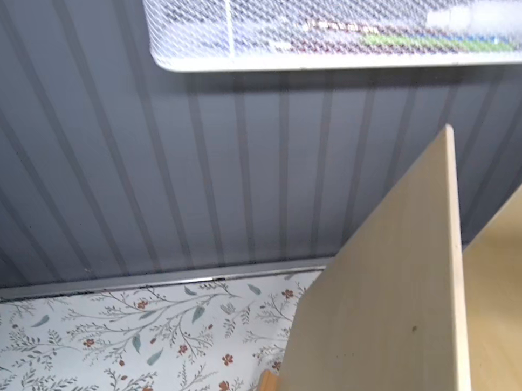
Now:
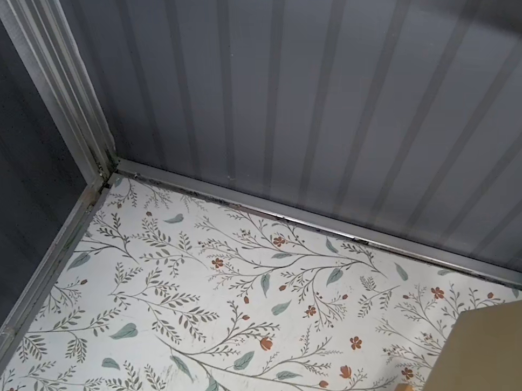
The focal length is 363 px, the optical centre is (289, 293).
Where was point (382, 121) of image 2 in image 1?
[178, 180]
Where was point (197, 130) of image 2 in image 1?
[38, 240]
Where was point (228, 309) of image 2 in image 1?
[106, 377]
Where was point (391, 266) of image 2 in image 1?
[245, 288]
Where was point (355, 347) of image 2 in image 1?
[228, 362]
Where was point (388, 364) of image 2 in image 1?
[259, 365]
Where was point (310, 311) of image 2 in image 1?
[182, 350]
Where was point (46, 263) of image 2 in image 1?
out of view
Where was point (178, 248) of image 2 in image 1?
[49, 344]
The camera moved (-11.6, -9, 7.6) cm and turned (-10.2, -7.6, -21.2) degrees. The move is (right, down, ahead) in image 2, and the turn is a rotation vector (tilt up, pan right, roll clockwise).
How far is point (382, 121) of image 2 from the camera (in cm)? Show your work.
Same point in image 1: (178, 180)
Lens distortion: small, but non-square pixels can throw off triangulation
Depth: about 41.4 cm
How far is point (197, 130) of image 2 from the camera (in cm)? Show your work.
Same point in image 1: (38, 240)
Lens distortion: small, but non-square pixels can throw off triangulation
Depth: about 49.1 cm
